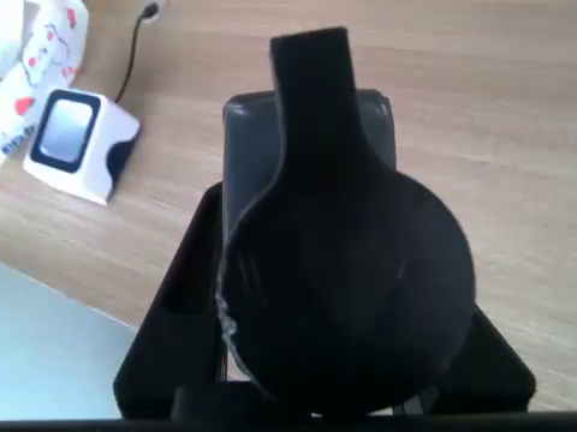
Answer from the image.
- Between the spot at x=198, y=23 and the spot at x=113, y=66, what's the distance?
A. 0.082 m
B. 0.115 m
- B
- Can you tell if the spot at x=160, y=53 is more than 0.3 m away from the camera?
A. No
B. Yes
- B
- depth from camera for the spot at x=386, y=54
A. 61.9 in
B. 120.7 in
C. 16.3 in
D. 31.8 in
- C
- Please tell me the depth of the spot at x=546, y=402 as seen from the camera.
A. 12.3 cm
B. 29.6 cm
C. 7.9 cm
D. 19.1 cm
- B
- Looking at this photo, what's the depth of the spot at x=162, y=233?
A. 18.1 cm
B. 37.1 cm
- B
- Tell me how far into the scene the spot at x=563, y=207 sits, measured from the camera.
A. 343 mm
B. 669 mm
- A
